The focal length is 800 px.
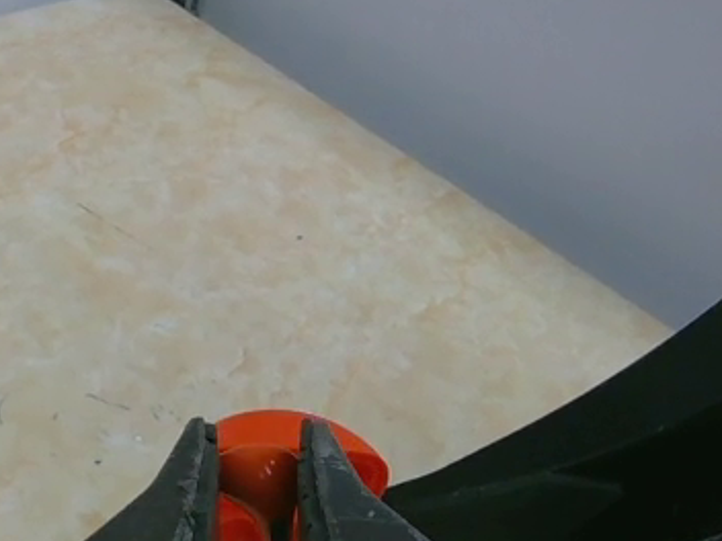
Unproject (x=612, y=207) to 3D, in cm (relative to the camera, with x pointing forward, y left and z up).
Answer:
(67.4, -19.8, 4.8)

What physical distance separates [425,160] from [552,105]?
0.13 metres

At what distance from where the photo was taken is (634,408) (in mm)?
180

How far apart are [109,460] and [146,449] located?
0.067 ft

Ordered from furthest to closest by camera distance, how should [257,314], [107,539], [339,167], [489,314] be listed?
[339,167] > [489,314] > [257,314] > [107,539]

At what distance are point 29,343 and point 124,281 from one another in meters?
0.08

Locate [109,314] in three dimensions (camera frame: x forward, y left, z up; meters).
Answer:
(0.460, 0.149, -0.026)

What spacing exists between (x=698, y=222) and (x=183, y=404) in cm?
42.1

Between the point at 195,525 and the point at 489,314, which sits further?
the point at 489,314

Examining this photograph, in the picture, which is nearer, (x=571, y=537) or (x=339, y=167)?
(x=571, y=537)

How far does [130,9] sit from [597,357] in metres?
0.51

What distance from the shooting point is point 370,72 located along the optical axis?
2.478 ft

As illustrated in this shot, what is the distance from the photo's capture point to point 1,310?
43.5 cm

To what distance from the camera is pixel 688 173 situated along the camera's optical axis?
2.073 feet

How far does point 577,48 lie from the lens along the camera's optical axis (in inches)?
25.34

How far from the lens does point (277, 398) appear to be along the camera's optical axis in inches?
17.86

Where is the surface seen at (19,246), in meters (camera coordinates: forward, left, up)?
(0.476, 0.211, 0.015)

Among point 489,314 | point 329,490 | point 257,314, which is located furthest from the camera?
point 489,314

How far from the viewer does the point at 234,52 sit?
2.434 ft

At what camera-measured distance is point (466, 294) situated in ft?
1.91

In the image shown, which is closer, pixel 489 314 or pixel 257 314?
pixel 257 314

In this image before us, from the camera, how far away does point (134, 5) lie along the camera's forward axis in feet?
2.47

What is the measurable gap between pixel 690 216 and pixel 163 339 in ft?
1.35
